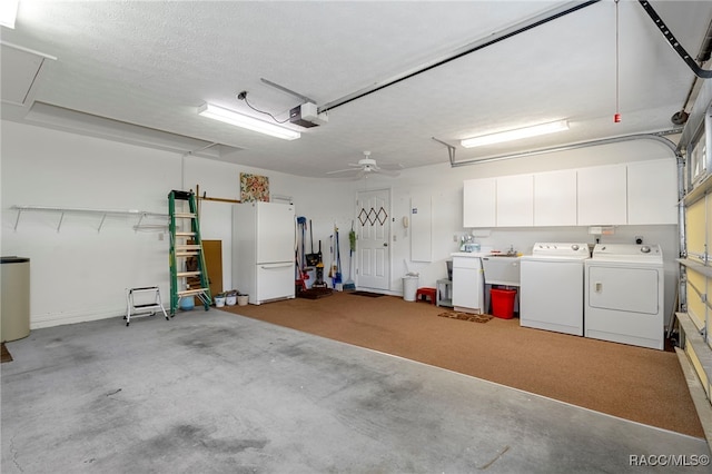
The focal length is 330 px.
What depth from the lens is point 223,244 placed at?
6688 millimetres

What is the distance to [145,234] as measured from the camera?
563 cm

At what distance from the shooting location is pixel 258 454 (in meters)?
1.99

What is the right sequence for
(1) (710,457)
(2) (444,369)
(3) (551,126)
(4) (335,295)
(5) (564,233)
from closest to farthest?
(1) (710,457)
(2) (444,369)
(3) (551,126)
(5) (564,233)
(4) (335,295)

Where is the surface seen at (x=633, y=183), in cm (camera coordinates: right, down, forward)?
(370, -72, 446)

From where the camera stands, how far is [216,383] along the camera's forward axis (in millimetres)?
2951

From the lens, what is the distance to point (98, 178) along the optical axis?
511 centimetres

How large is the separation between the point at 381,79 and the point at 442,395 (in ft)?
9.35

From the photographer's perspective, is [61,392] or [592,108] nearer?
[61,392]

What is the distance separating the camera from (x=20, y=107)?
391 centimetres

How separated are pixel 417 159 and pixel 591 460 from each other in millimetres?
5255

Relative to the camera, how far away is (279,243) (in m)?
6.64

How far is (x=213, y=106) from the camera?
12.4 ft

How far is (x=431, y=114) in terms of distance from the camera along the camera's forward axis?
3.99 m

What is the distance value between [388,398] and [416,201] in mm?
5037

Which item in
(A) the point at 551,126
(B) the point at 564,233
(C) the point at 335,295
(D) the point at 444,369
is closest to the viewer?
(D) the point at 444,369

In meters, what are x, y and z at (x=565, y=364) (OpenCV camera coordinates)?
(2.14, 1.30, 3.41)

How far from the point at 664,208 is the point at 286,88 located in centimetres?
489

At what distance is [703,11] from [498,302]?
13.5 ft

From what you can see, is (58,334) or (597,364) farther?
(58,334)

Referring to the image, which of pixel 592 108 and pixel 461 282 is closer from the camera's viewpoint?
pixel 592 108

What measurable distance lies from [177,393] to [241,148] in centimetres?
400

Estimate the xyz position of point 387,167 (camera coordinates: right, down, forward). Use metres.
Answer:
(0.67, -1.47, 7.06)
